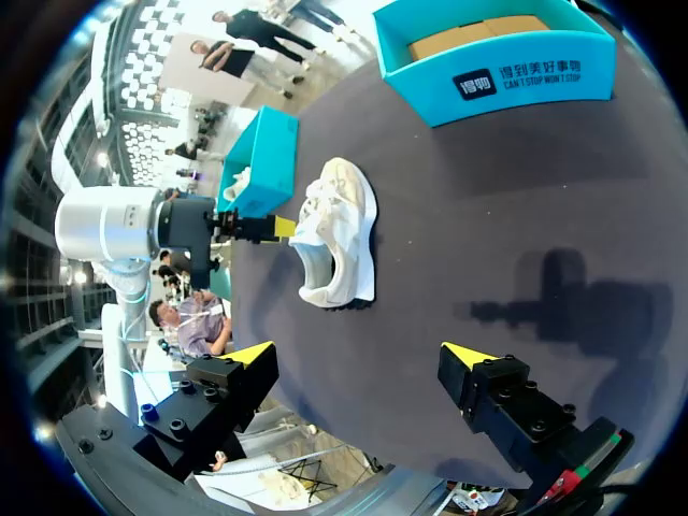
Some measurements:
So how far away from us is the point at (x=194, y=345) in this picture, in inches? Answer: Approximately 54.1 inches.
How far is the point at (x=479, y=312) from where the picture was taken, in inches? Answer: Approximately 10.8 inches.
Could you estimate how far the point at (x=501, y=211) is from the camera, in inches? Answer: Approximately 10.2 inches.
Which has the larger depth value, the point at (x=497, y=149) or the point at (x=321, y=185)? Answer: The point at (x=321, y=185).
